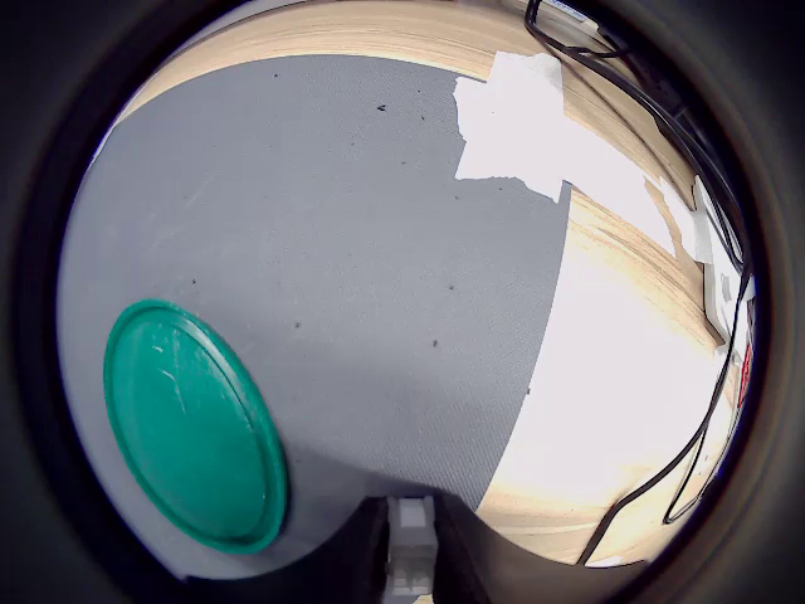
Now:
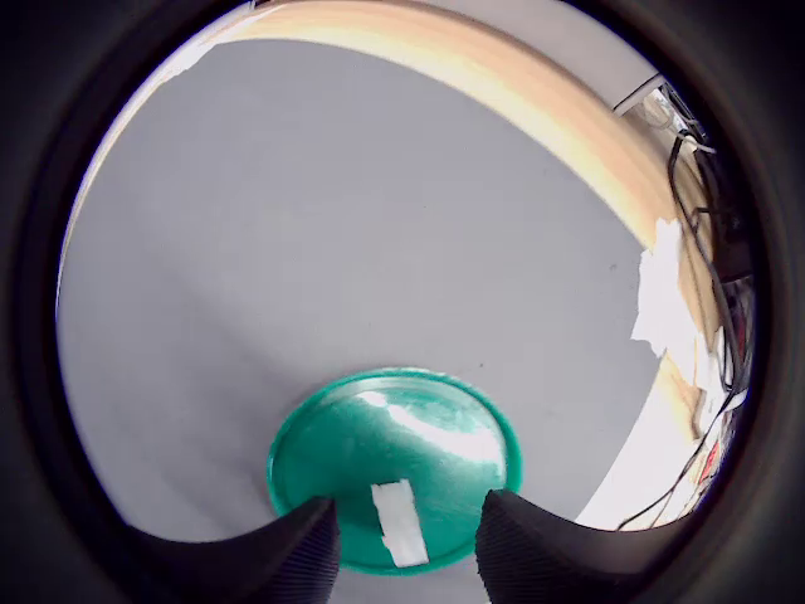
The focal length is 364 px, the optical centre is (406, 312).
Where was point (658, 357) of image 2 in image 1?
[554, 201]
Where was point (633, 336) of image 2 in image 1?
[462, 174]
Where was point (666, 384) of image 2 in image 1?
[600, 248]
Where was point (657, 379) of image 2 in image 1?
[569, 237]
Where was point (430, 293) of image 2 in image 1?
[164, 227]
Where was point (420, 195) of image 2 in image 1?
[168, 158]
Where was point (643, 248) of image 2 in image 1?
[457, 75]
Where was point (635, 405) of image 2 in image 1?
[522, 287]
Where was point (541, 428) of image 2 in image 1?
[294, 342]
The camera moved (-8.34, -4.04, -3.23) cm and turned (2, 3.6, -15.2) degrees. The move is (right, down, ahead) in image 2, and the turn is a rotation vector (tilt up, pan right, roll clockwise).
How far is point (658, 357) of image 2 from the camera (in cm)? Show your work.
In image 1: (554, 201)
Lens distortion: too large to triangulate
Depth ~ 12.7 cm
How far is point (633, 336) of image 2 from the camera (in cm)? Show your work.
In image 1: (462, 174)
Lens distortion: too large to triangulate
Depth ~ 12.5 cm
